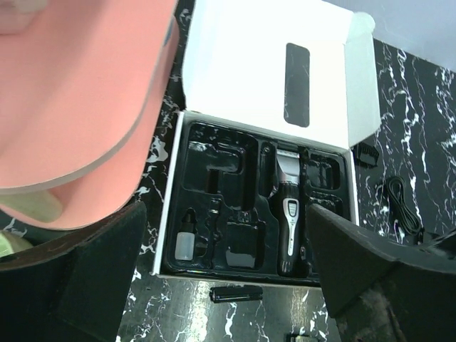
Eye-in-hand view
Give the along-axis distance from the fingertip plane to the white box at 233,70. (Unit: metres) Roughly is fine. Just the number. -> 0.30
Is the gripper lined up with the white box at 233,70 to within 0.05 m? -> No.
